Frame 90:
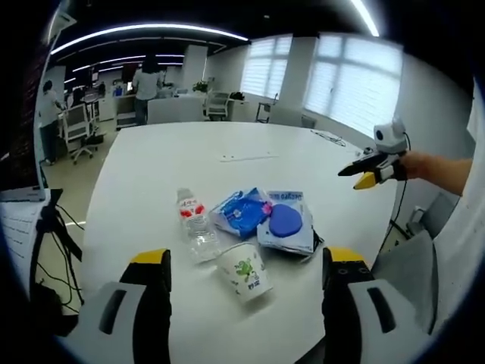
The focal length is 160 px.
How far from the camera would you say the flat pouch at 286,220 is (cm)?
33.8 cm
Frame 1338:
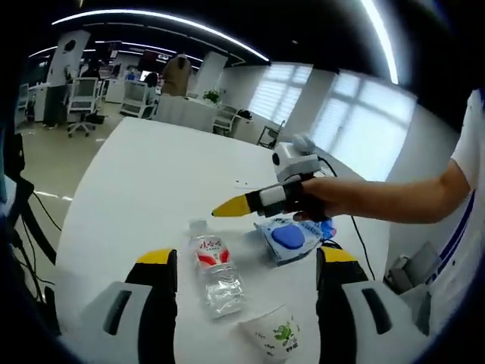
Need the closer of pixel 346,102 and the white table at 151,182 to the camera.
the white table at 151,182
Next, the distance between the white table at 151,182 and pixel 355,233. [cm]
81.7 cm
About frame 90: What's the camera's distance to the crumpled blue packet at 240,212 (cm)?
34.1 cm
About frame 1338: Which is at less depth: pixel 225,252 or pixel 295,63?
pixel 225,252
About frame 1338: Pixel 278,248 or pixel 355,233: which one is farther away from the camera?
pixel 355,233
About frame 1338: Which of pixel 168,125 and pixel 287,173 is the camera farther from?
pixel 168,125
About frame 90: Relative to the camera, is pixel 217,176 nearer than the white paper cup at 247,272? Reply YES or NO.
NO
